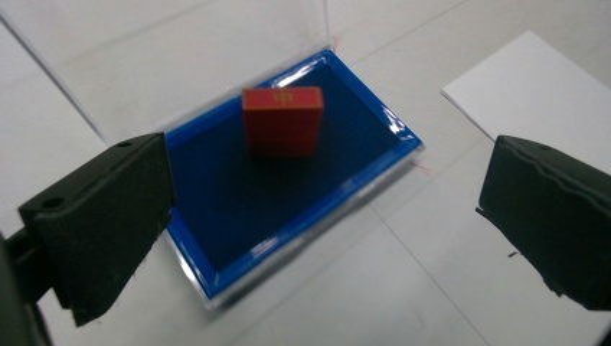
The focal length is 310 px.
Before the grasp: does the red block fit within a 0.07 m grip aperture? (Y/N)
Y.
